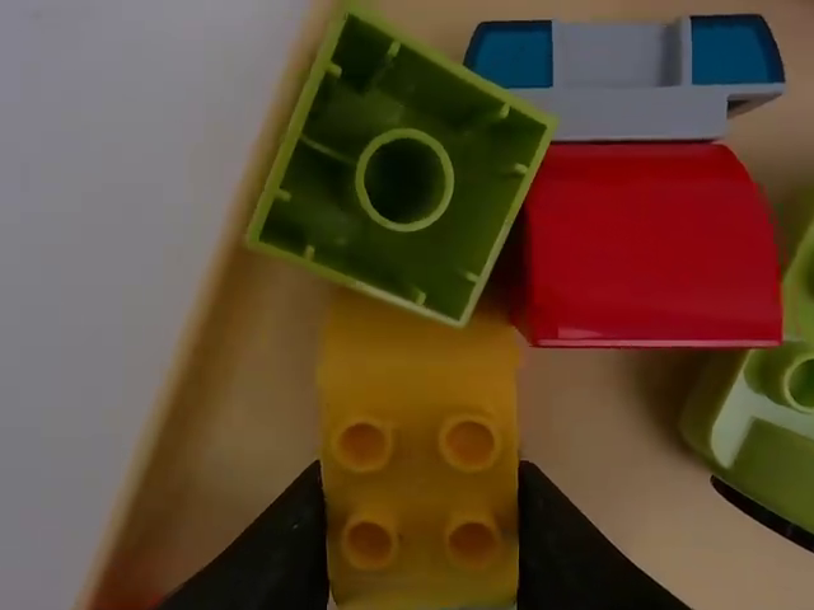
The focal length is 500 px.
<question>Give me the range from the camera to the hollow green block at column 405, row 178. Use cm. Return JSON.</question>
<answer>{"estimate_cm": 7.5}</answer>
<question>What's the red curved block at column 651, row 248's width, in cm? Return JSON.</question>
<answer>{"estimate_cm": 3.2}</answer>
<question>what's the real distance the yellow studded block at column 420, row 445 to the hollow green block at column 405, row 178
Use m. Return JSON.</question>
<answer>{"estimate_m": 0.041}</answer>
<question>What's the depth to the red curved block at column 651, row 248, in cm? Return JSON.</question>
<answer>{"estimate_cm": 6.3}</answer>
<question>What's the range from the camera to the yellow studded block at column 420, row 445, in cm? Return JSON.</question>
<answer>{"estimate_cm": 7.5}</answer>
